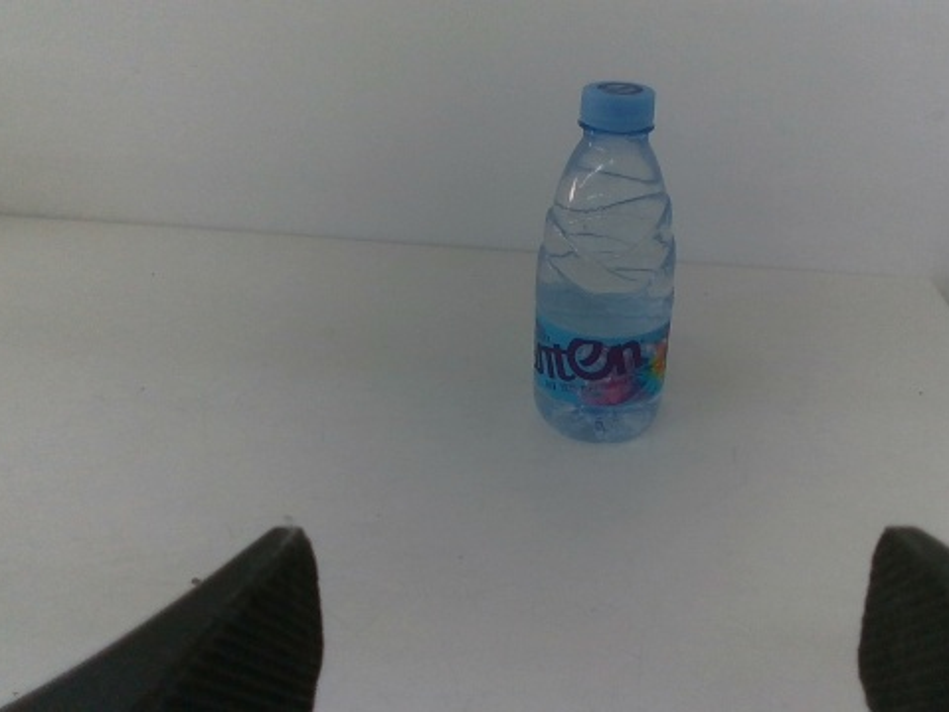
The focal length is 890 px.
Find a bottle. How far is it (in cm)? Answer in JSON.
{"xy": [605, 256], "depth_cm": 39.2}
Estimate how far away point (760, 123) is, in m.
0.584
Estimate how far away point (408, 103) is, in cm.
59.6
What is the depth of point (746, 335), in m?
0.545
